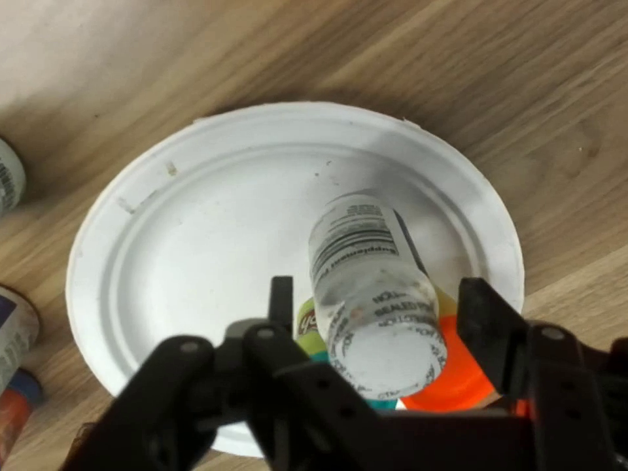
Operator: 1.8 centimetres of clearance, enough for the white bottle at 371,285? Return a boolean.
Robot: false
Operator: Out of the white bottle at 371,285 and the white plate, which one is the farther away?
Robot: white plate
